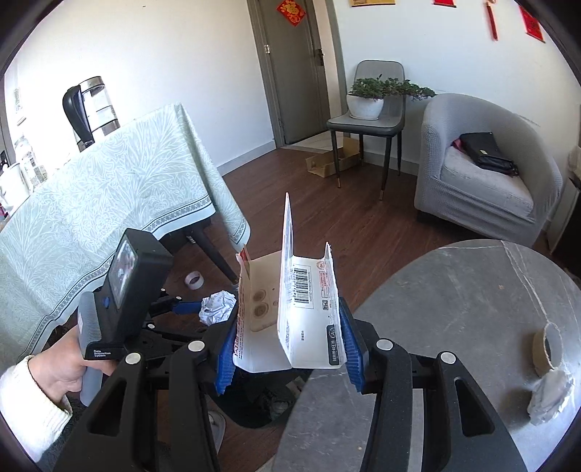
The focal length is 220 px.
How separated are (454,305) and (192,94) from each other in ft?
6.315

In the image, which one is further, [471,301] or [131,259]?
[471,301]

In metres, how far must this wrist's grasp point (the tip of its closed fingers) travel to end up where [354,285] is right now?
0.729

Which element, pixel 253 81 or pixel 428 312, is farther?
pixel 253 81

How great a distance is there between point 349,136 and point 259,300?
5.695 feet

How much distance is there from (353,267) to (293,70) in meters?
2.091

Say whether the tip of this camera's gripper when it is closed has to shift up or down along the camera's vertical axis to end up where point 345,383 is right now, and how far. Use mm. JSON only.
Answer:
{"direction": "down", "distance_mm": 68}

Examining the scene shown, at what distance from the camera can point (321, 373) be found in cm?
15.1

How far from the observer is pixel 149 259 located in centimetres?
13.1

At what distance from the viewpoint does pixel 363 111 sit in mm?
1026

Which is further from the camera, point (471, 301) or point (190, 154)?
point (190, 154)

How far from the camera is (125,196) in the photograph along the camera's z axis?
368mm

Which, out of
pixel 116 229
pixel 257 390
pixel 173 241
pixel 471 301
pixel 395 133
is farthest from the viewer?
pixel 173 241

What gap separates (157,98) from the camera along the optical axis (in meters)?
1.144

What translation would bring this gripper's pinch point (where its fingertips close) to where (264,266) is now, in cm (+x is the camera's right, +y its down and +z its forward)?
(-1.5, -2.4, -0.3)

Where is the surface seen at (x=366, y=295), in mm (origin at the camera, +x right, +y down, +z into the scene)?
(281, 182, 768)

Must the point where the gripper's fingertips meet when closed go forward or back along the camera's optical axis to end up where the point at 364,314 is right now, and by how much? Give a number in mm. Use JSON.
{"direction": "forward", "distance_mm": 54}

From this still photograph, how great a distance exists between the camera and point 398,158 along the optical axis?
51.27 inches

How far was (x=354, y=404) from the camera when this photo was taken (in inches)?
5.01

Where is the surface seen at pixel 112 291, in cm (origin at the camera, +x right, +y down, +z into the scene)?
(-14.2, 3.7, 13.3)

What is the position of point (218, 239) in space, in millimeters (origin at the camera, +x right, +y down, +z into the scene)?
(-382, -30, 1158)

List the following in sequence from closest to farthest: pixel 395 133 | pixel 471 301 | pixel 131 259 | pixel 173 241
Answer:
pixel 131 259 < pixel 471 301 < pixel 395 133 < pixel 173 241

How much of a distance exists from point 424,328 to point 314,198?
1.191 metres

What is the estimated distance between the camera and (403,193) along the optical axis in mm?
1210

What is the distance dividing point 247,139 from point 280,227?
1.214m

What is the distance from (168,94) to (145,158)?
1383 millimetres

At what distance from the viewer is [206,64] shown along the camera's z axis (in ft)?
4.097
